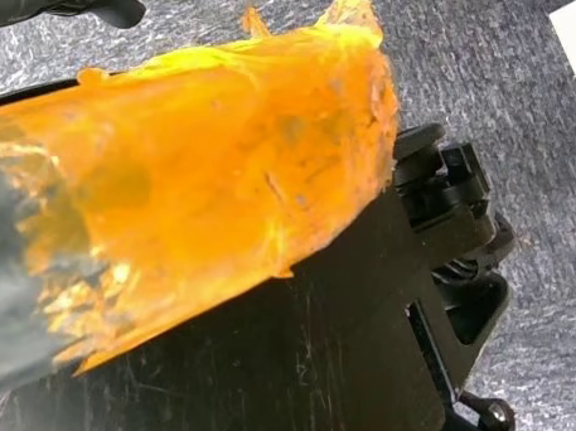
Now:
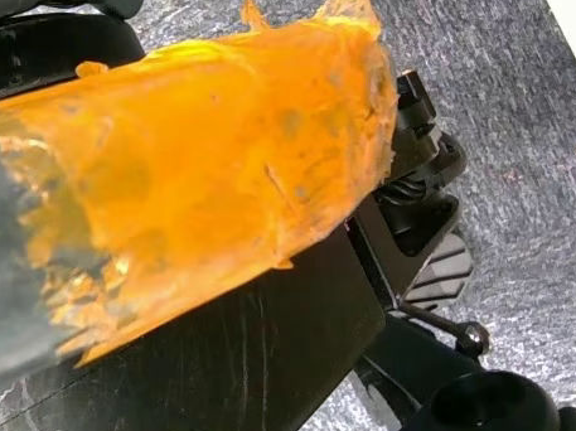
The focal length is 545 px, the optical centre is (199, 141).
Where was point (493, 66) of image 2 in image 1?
[514, 127]
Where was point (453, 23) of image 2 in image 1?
[475, 81]
